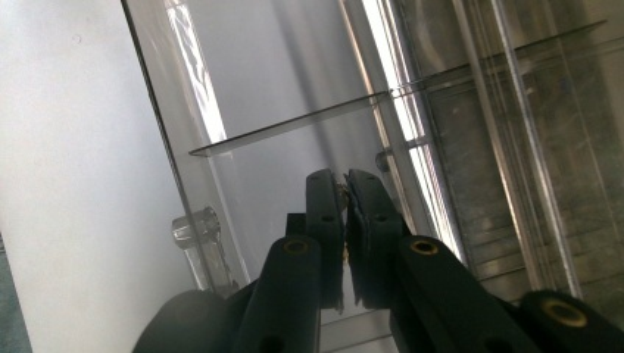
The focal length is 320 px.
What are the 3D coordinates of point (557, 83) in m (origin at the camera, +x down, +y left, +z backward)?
(-0.053, -0.138, -0.177)

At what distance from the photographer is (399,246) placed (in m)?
0.07

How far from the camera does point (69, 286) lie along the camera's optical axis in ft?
0.60

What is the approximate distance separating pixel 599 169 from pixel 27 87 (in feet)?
1.07

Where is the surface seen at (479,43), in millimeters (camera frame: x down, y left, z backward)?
(-75, -94, -177)

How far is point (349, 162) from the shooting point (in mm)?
181

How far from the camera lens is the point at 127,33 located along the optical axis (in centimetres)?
18.0

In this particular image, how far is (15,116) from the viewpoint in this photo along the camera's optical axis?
18.1cm

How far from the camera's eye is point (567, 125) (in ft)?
0.59

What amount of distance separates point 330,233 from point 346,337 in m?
0.13

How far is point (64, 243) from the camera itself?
0.18 meters

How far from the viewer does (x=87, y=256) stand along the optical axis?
0.599 feet

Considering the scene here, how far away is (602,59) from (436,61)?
0.300 ft

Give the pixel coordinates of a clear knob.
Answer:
[193,224]

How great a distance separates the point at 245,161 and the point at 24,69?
136 millimetres
